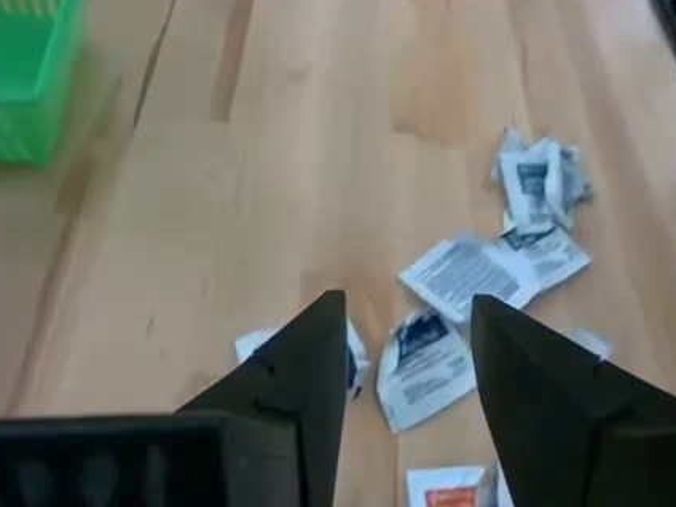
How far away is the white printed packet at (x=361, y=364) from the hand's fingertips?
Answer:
~0.114 meters
